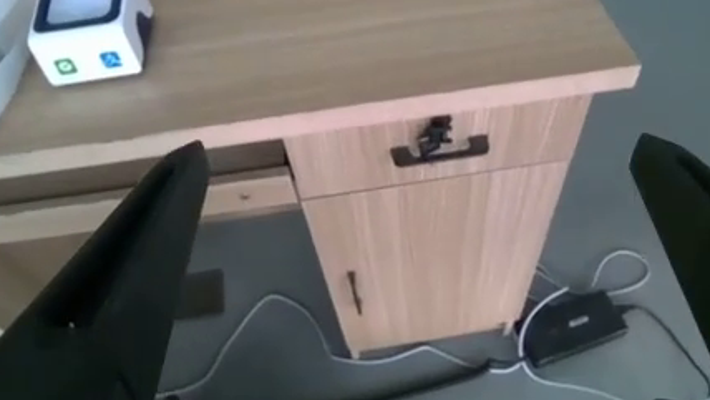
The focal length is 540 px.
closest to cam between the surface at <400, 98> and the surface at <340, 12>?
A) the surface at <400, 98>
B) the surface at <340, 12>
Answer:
A)
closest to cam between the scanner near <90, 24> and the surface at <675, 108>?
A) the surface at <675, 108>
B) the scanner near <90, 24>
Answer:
B)
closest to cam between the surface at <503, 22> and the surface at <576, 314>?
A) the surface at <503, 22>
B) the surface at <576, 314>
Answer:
A)
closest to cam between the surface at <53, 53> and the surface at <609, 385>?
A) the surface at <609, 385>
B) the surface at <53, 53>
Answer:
B)
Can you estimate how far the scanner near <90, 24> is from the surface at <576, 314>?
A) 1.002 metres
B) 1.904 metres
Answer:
A)
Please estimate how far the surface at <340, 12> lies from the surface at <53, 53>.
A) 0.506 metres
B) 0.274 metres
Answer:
B)
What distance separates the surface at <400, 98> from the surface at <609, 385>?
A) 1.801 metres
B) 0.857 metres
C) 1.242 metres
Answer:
B)
